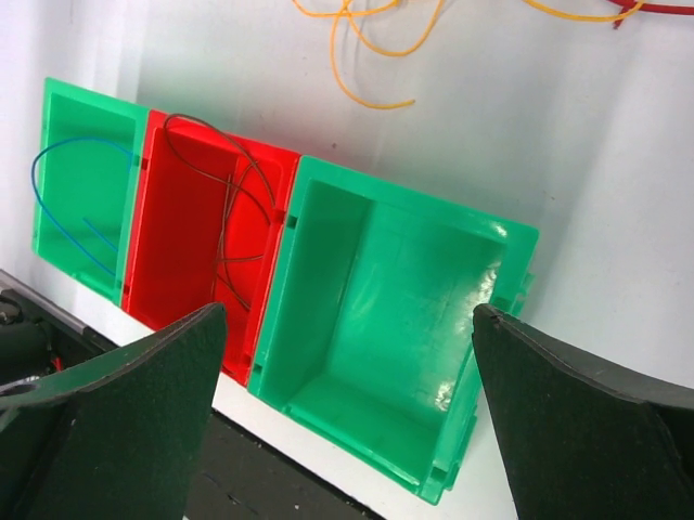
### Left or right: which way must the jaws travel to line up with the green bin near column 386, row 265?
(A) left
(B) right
(B) right

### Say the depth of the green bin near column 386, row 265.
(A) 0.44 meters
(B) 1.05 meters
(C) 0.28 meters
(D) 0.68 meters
(C) 0.28 meters

